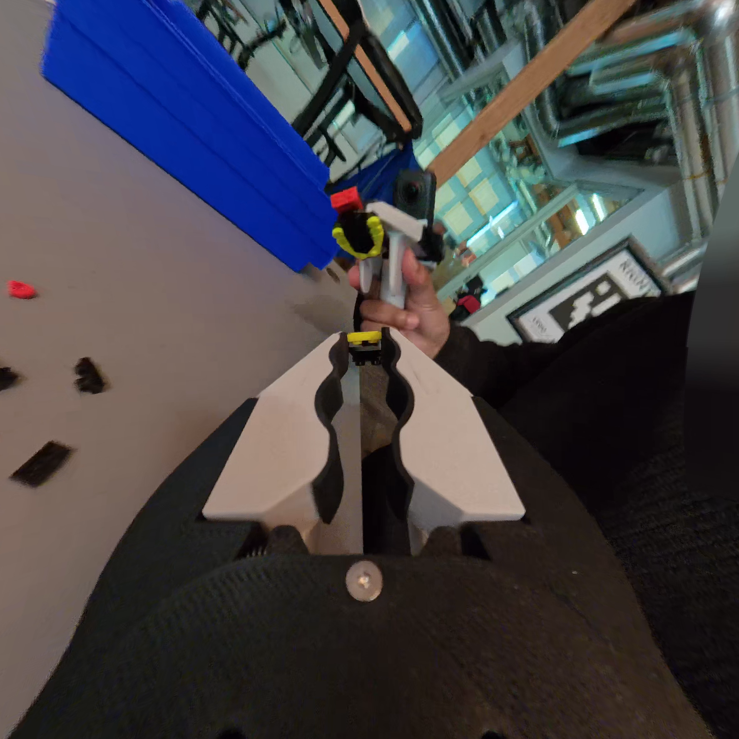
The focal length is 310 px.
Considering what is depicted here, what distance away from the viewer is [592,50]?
2.179 meters

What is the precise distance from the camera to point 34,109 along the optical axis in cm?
22.7

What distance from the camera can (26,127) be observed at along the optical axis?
0.211m

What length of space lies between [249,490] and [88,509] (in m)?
0.104

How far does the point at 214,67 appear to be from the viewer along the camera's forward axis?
0.399m

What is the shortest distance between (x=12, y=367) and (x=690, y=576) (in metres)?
0.330

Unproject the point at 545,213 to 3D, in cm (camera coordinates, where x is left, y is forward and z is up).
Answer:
(-199.3, 351.7, 176.6)

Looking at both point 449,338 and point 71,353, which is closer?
point 71,353

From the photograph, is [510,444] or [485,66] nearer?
[510,444]

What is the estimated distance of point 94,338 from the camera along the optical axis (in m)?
0.163

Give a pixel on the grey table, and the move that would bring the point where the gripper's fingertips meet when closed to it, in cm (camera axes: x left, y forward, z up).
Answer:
(132, 280), offset (15.6, 5.2, 4.5)

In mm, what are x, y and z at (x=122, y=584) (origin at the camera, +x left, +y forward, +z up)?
(42, 53, -37)

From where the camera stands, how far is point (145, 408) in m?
0.162

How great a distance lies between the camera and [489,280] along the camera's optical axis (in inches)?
168.79

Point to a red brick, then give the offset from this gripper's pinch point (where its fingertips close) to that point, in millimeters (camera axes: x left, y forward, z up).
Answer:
(346,198), offset (13, 27, 85)

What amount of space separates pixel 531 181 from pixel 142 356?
19.914 feet

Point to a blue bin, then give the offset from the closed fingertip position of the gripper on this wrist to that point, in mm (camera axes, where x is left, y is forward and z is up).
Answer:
(192,120), offset (163, 133, 215)

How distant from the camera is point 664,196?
241.4 centimetres

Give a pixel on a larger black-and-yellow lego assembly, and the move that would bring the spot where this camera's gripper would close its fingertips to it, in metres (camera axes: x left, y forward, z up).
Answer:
[357, 236], offset (0.008, 0.047, 0.071)

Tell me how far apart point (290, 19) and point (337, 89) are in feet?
1.309

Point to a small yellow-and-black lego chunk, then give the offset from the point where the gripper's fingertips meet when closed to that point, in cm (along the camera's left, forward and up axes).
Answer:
(363, 345), offset (0.3, -1.1, -0.3)

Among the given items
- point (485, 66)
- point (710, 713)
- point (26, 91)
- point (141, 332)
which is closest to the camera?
point (710, 713)
